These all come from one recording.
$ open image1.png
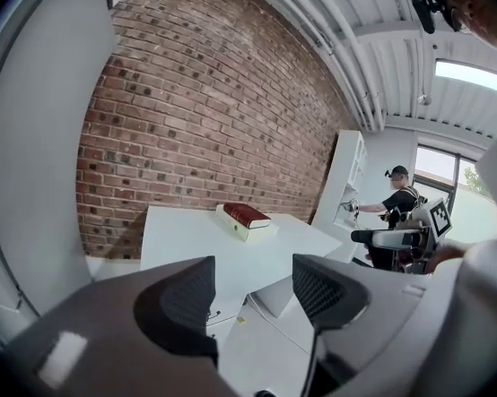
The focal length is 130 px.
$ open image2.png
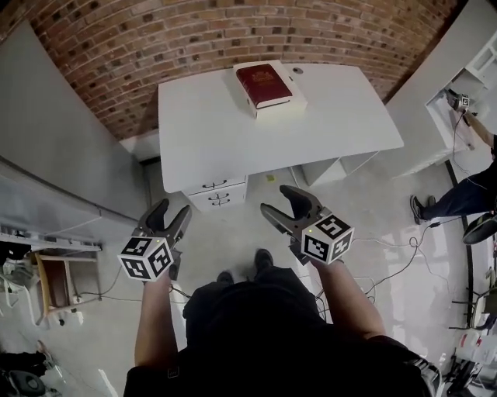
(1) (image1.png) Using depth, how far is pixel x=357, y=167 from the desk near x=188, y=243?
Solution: 200.4cm
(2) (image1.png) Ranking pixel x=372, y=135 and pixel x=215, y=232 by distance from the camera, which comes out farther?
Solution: pixel x=372, y=135
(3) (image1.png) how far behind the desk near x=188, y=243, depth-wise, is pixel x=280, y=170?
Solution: 64.0cm
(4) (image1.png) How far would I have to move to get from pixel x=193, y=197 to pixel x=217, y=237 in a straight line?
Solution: 33.1cm
